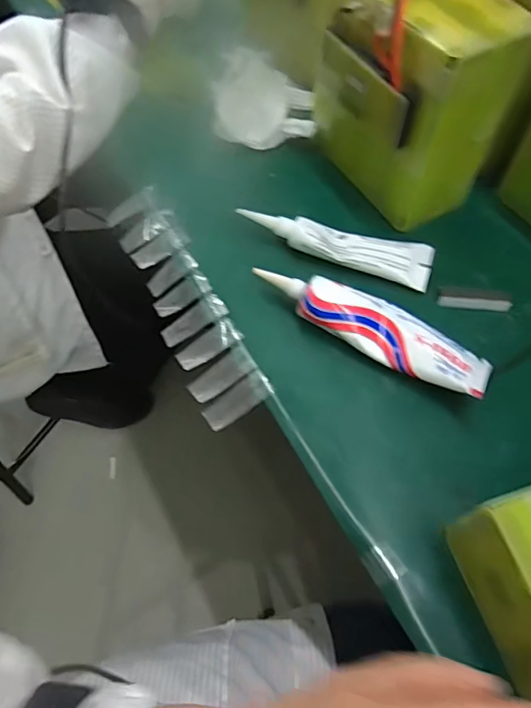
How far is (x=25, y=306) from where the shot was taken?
0.65m

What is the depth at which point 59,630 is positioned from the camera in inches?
40.98

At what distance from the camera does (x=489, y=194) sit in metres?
0.42

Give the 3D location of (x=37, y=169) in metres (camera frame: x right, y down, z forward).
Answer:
(-0.200, -0.162, 0.437)

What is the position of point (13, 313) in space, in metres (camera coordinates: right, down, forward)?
(-0.329, -0.053, 0.648)

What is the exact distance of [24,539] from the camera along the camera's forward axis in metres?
1.08

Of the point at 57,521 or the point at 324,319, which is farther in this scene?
the point at 57,521

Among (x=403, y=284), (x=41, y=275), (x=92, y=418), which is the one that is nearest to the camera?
(x=403, y=284)

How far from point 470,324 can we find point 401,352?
74 mm

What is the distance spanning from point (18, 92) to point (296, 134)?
0.768ft

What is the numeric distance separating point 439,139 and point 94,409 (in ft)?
2.78

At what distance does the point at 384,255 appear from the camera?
38.6 centimetres

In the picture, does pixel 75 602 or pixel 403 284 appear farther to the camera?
pixel 75 602

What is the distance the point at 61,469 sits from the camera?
43.55 inches

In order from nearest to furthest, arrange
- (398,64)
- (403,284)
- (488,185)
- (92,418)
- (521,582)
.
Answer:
(521,582) → (398,64) → (403,284) → (488,185) → (92,418)

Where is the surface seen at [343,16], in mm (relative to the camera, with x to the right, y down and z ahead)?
(54, -232, 342)

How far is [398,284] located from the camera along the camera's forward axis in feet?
1.27

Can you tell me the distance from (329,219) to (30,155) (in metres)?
0.26

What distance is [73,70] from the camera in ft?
1.44

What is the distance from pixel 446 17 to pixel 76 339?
0.58 m

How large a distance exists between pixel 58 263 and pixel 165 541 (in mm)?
572

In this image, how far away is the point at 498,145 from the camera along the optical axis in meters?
0.41
